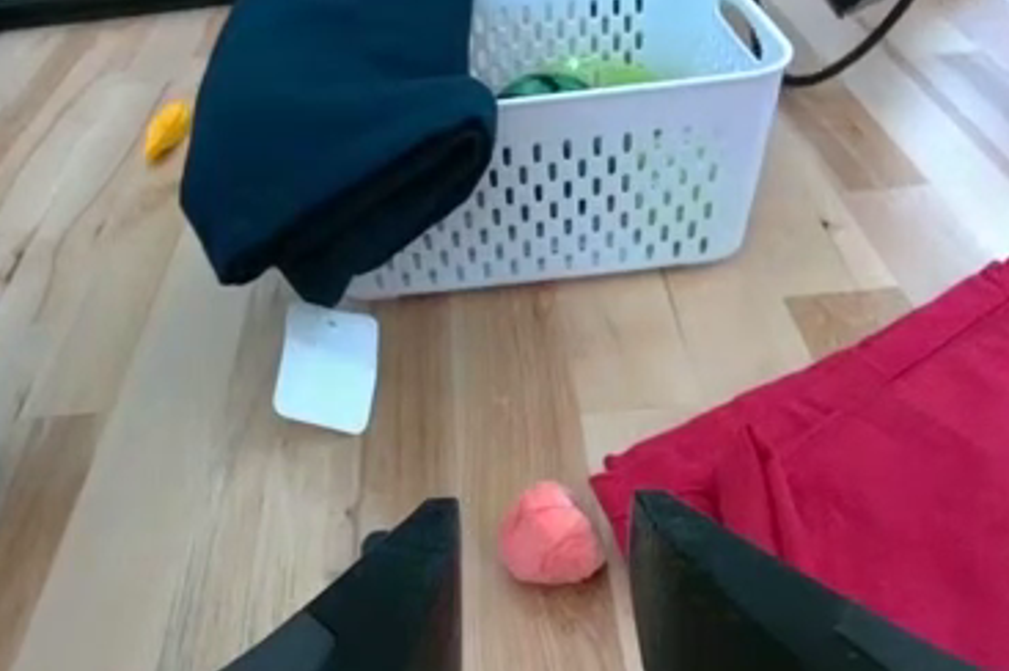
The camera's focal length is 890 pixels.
For the small white tag seen at (328, 367), the width is 3.4 centimetres.
The depth of the small white tag seen at (328, 367) is 32.6 centimetres.
